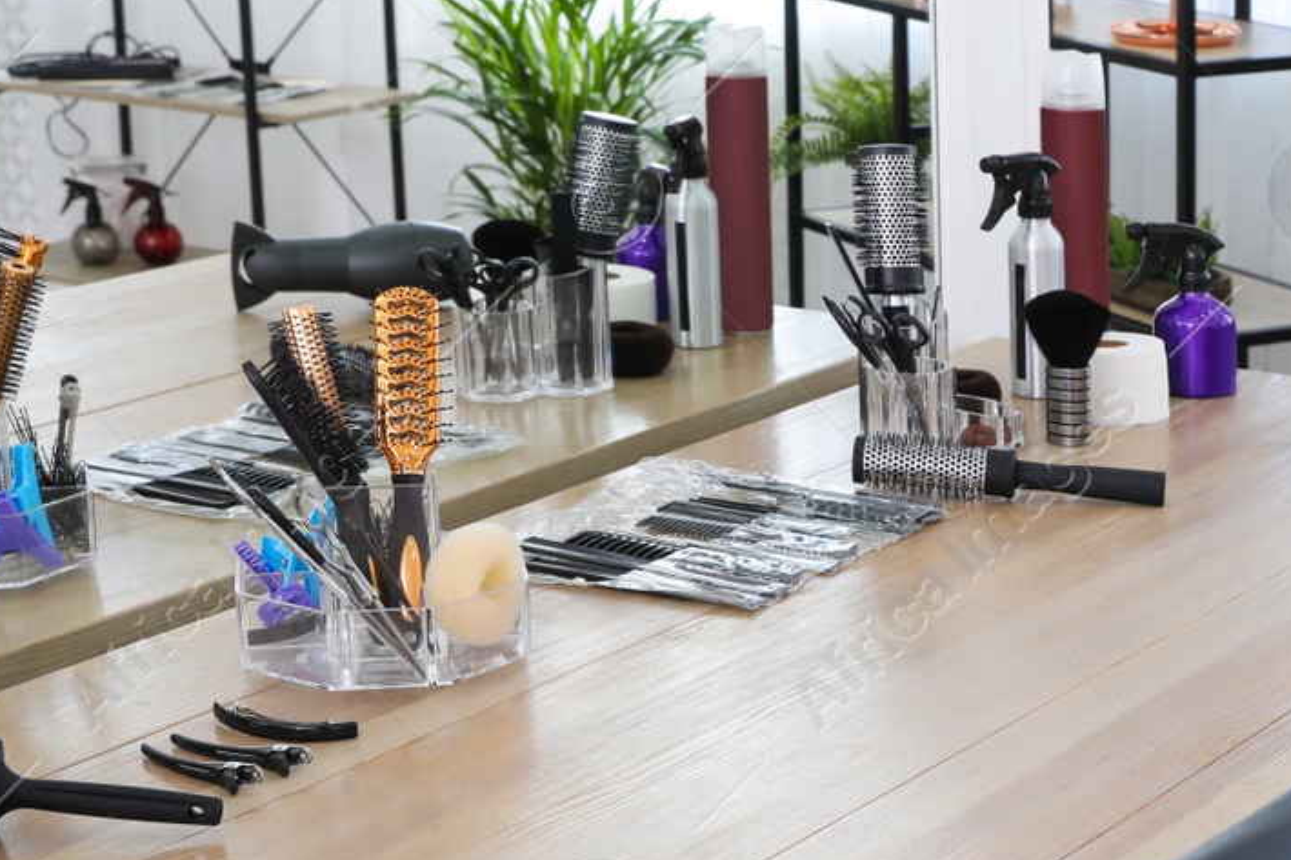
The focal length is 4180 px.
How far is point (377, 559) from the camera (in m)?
2.540
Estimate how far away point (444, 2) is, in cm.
251.1
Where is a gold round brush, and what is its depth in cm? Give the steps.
Location: (408, 422)
Edge pixels: (406, 290), (411, 606)
Size in pixels = √((411 − 406)² + (606 − 290)²) = 316 px
Physical size ≈ 19.4 cm
Distance from the camera = focal length × physical size / size in pixels = 4180 × 19.4 / 316 = 256.6 cm
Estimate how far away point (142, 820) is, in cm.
231.3
